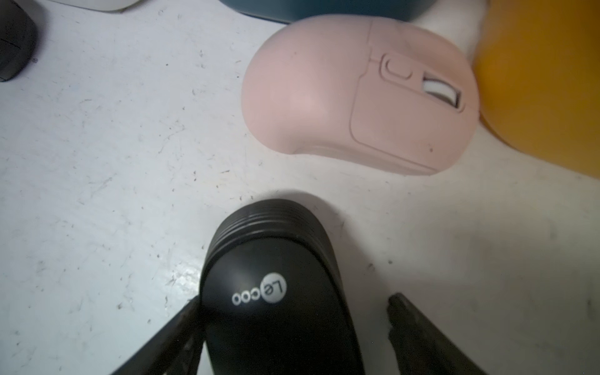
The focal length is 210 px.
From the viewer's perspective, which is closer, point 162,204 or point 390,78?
point 390,78

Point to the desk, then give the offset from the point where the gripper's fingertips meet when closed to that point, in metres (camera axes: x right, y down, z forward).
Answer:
(97, 146), offset (-0.123, -0.073, 0.033)

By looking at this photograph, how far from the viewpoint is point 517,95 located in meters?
0.08

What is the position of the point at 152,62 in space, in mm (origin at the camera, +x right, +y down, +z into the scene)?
(-92, -72, 132)

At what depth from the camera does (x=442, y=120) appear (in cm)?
8.0

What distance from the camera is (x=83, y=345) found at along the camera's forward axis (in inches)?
4.42

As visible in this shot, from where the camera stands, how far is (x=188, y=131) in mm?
122

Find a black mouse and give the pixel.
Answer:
(269, 260)

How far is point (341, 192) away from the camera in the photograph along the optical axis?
0.350ft

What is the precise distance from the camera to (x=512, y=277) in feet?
0.30

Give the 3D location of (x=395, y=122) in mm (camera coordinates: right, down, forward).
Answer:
(36, -21, 77)

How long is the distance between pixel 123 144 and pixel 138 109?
0.02 m

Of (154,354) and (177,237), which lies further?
(177,237)

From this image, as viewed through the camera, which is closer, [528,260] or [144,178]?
[528,260]

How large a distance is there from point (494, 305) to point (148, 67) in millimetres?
220

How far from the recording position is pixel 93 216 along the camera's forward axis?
0.12 m

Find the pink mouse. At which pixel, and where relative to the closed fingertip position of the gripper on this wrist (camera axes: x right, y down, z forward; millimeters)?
(341, 97), offset (16, -81, -17)

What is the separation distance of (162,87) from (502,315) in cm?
20.7

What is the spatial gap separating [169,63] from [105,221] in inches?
3.77

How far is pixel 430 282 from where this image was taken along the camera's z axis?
9.7 cm
